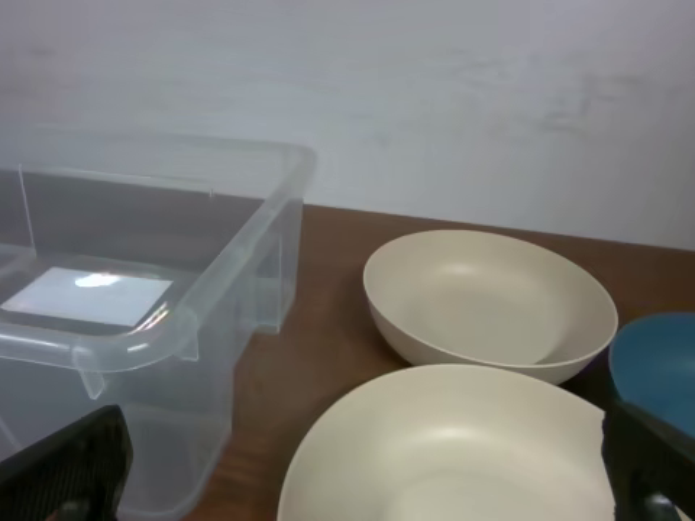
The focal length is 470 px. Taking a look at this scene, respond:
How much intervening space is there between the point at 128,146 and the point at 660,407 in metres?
0.477

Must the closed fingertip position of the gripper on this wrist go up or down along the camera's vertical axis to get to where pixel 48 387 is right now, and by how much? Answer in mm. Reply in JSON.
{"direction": "down", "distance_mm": 19}

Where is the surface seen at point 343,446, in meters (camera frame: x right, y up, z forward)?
(-0.002, -0.105, 0.265)

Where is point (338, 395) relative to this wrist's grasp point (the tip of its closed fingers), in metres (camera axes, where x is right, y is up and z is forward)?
(-0.008, -0.062, 0.240)

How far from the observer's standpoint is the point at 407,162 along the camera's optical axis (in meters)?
0.594

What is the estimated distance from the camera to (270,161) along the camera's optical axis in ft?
1.303

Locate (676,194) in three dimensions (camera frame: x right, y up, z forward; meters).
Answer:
(0.391, 0.078, 0.547)

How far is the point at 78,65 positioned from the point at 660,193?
0.755 m

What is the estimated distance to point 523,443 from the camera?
289 mm

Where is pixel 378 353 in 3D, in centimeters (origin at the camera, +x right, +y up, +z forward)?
(2.5, -7.5, 37.6)

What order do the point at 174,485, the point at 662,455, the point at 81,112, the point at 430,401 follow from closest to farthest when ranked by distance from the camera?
the point at 662,455 → the point at 174,485 → the point at 430,401 → the point at 81,112

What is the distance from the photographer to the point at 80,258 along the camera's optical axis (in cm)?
48.0

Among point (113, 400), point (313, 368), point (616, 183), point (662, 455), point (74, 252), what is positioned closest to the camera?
point (662, 455)

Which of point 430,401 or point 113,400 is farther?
point 430,401

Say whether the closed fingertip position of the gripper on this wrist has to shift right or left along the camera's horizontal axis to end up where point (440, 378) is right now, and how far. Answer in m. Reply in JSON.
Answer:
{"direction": "right", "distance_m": 0.058}

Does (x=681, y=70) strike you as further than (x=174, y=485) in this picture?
Yes

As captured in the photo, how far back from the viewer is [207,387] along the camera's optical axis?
244 millimetres

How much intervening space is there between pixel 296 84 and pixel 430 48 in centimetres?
16.7

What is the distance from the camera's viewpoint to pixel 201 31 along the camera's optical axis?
22.41 inches

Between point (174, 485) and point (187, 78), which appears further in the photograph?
point (187, 78)

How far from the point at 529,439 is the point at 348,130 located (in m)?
0.423

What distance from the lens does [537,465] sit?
0.282m

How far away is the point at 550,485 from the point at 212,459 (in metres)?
0.199

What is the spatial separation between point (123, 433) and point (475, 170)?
0.546 m

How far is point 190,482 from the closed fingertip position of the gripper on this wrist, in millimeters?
194

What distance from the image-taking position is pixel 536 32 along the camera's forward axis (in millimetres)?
501

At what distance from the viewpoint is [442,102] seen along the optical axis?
55.2cm
